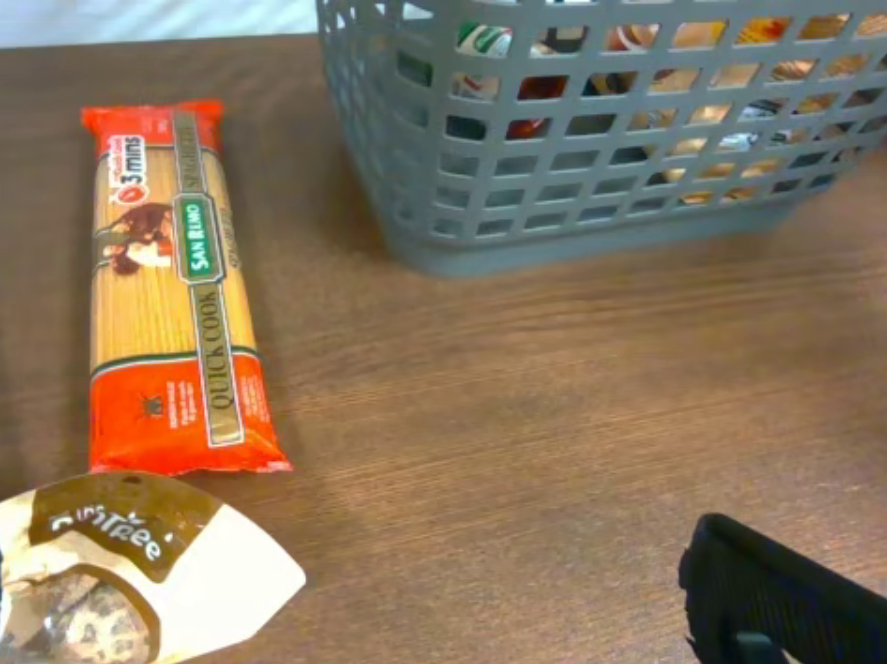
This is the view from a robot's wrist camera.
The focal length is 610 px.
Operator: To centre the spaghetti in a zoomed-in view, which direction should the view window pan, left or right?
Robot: Left
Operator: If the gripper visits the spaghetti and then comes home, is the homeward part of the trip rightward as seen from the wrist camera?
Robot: Yes
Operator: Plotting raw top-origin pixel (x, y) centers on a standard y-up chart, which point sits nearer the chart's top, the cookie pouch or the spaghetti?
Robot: The cookie pouch
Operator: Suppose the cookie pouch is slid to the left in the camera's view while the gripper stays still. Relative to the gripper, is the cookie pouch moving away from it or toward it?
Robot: Away from it
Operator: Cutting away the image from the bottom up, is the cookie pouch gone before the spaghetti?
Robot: Yes
